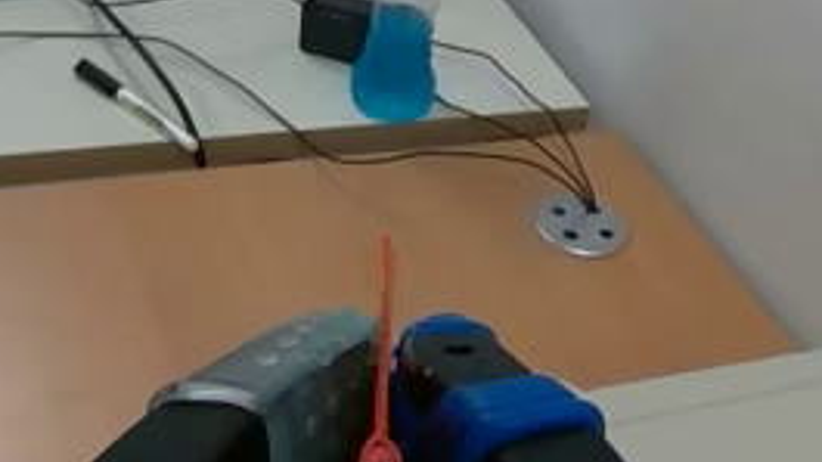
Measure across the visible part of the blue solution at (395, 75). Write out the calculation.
Actual span ~ 9.5 cm
Opposite edges: (395, 4), (395, 122)
Span in pixels = 122 - 4 = 118 px
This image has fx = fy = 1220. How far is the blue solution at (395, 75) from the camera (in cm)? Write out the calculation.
Depth = focal length * actual span / span in pixels = 1220 * 9.5 / 118 = 98.2 cm
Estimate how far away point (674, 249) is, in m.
0.942
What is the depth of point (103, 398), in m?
0.730
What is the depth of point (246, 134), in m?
0.939
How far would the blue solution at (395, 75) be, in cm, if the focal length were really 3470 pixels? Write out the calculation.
Depth = focal length * actual span / span in pixels = 3470 * 9.5 / 118 = 279.4 cm
